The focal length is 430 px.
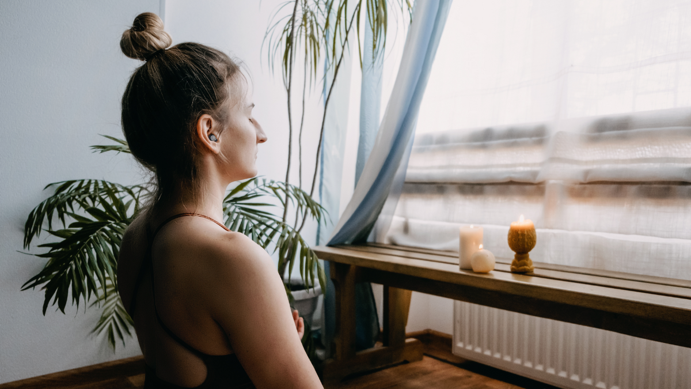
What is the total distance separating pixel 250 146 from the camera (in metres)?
0.73

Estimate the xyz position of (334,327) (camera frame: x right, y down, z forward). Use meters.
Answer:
(-0.05, 0.61, 1.97)

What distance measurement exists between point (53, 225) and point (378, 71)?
1564 mm

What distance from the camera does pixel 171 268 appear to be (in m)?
0.57

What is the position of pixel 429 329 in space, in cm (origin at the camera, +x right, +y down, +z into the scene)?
(44, 70, 225)

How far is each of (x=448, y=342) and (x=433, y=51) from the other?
1373 millimetres

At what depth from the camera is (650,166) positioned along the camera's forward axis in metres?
1.34

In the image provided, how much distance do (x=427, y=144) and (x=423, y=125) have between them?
3.7 inches

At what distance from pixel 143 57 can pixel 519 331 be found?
1.58m

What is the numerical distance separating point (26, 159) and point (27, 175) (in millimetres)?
61

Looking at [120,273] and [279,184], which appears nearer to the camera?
[120,273]

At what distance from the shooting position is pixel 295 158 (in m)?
2.45

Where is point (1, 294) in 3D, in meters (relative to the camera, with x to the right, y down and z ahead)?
(-1.33, 0.39, 1.67)

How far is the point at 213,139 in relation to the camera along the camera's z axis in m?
0.68

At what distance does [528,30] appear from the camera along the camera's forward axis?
162 cm

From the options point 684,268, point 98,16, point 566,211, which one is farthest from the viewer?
point 98,16

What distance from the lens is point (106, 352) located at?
1.90 metres

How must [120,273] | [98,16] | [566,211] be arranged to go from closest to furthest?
[120,273] → [566,211] → [98,16]

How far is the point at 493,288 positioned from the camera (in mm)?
1242

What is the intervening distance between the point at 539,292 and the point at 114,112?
1.81 meters

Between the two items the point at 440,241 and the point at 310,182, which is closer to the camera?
the point at 440,241

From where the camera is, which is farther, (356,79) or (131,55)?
(356,79)

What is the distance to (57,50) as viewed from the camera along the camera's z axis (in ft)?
5.78
